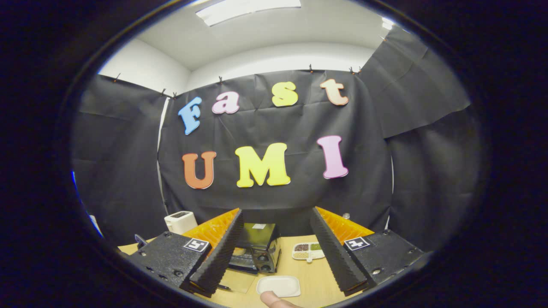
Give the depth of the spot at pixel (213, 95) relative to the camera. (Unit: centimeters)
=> 99.4cm
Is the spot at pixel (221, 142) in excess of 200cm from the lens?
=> No
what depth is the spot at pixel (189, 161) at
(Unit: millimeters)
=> 908mm
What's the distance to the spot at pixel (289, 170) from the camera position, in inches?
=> 33.9in
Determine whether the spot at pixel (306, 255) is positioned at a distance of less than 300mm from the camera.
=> No
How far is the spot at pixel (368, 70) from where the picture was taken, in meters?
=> 0.726m
